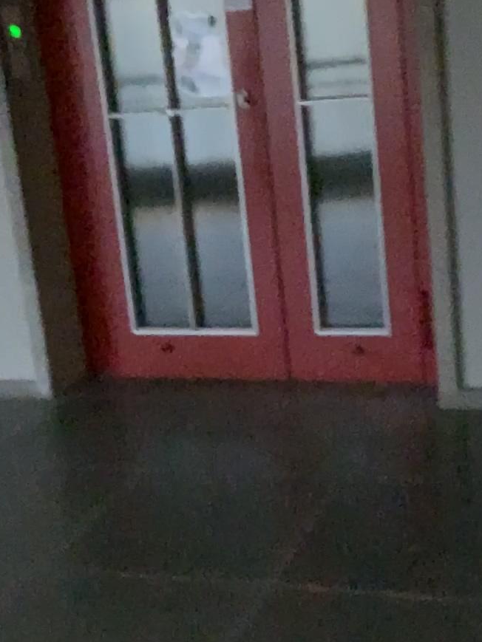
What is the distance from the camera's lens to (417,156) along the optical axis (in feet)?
13.6

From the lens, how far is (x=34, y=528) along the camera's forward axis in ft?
11.4

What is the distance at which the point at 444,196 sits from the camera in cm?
395

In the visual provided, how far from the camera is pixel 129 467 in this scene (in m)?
3.89

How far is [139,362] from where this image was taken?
474cm

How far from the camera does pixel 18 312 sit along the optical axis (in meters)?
4.69

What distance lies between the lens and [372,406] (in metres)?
4.23

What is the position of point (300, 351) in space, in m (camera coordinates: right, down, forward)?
(0.23, 0.11, 4.50)

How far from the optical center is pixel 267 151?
435 centimetres

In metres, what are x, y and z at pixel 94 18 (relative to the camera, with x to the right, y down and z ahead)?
(-0.56, -1.17, 4.56)

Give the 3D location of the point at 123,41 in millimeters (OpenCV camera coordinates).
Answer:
(-451, -1074, 4526)

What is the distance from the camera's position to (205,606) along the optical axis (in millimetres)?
2921
